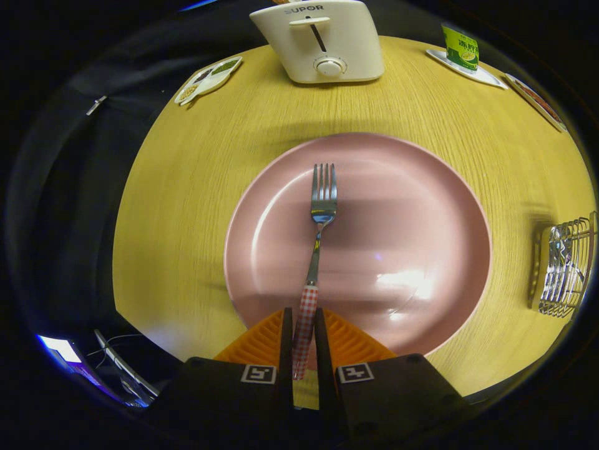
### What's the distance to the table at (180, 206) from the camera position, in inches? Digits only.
8.7

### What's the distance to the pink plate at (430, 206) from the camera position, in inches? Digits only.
5.3

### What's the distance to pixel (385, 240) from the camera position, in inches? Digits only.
5.6

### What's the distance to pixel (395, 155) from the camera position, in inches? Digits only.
5.7

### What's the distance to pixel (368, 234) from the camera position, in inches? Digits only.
5.7

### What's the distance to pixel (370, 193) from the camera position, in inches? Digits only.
6.0

